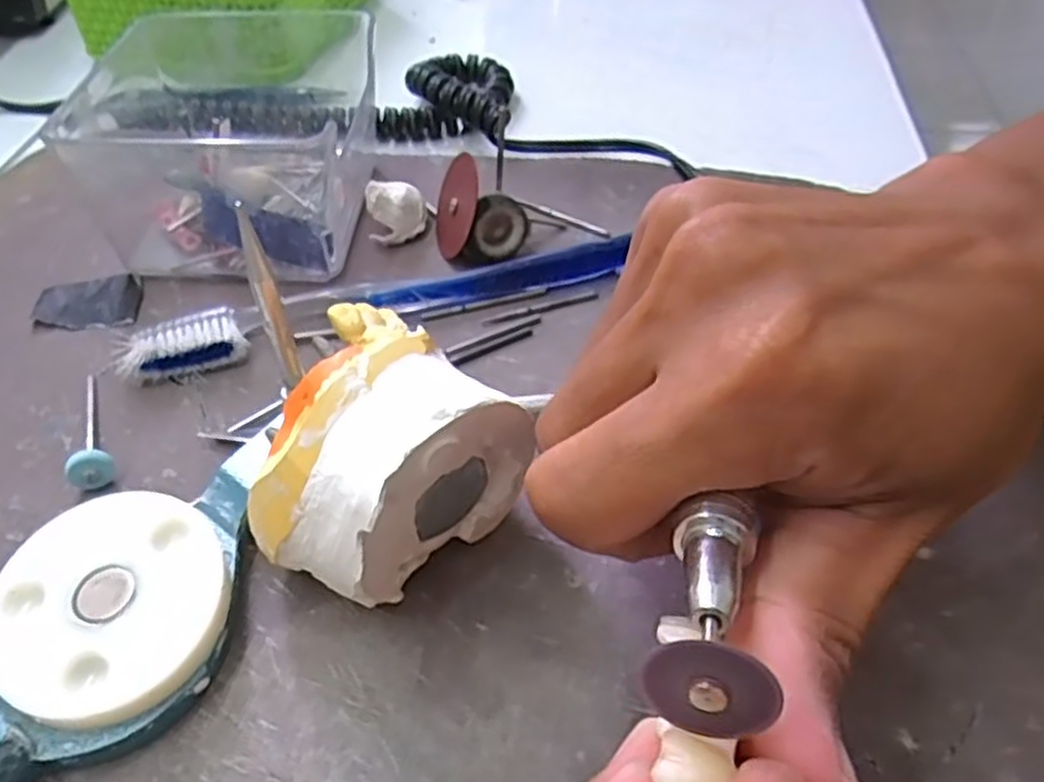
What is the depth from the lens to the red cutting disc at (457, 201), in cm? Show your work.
Edge pixels: (468, 153), (445, 260)
Physical span across the view ≈ 4.0 cm
Span in pixels = √((468 - 445)² + (260 - 153)²) = 109 px
Focal length ≈ 770 px
Distance = focal length × physical span / span in pixels = 770 × 4.0 / 109 = 28.3 cm
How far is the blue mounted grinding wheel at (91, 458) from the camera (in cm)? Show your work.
Edge pixels: (87, 379), (111, 488)
Physical span across the view ≈ 3.4 cm
Span in pixels = √((111 - 87)² + (488 - 379)²) = 112 px
Distance = focal length × physical span / span in pixels = 770 × 3.4 / 112 = 23.4 cm
